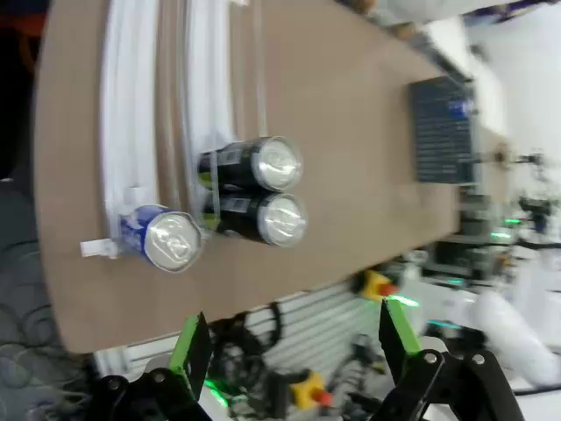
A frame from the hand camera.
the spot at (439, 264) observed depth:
2.838 meters.
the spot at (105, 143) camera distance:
0.319 meters.
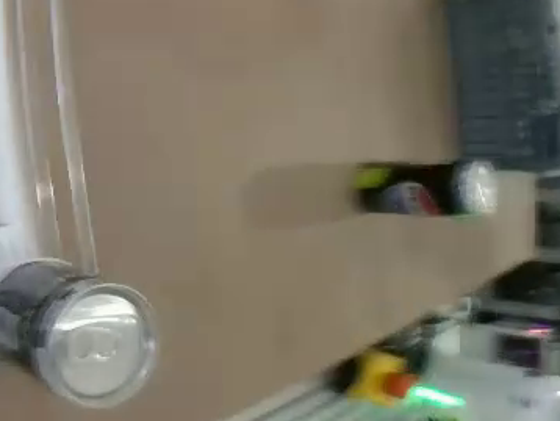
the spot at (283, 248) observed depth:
0.523 meters.
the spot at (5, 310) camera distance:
0.242 meters.
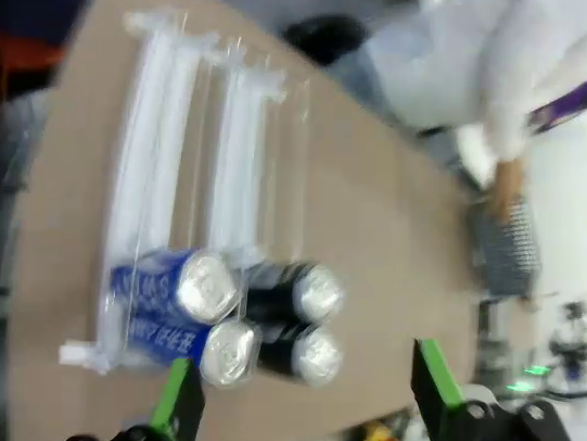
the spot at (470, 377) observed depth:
1.045 meters.
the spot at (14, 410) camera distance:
0.254 meters.
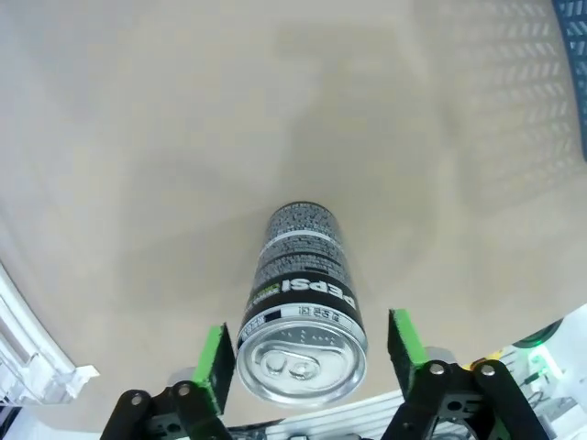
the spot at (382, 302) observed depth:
0.281 meters.
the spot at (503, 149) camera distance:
0.224 meters.
